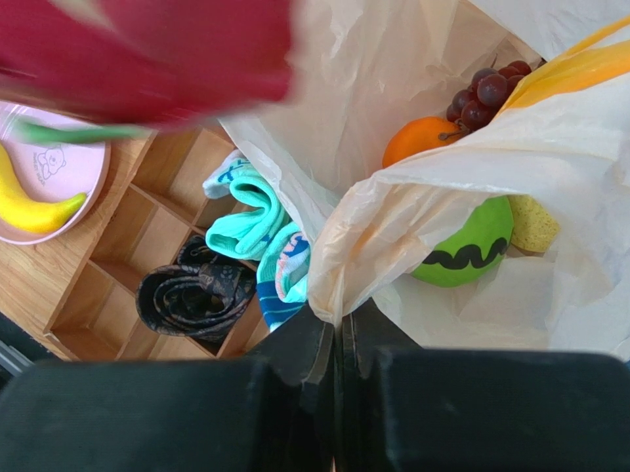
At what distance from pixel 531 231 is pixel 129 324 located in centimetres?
39.1

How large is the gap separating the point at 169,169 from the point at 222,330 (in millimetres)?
186

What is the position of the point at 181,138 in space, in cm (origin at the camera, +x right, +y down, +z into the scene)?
(-13.4, -9.8, 43.5)

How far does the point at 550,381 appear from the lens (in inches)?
1.23

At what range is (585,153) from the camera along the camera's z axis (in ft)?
0.381

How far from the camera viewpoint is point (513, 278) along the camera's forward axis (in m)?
0.267

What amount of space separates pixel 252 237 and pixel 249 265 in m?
0.053

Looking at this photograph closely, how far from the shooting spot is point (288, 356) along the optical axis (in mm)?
78

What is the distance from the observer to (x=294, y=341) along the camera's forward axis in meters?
0.088

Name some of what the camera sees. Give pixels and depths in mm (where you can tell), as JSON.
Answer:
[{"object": "green striped melon", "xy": [463, 250], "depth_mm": 245}, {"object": "lemon", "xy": [535, 224], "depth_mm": 269}, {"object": "grapes", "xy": [483, 88], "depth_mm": 266}, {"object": "plastic bag", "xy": [616, 196]}]

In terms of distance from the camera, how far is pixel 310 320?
101 mm

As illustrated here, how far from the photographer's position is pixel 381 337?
88 millimetres

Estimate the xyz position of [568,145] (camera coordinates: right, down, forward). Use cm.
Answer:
(7.3, -2.6, 11.7)

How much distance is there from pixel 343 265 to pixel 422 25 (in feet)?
0.874

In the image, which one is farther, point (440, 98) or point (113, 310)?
point (113, 310)

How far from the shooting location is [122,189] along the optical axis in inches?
16.32

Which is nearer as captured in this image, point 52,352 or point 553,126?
point 553,126

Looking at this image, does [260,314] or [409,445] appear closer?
[409,445]
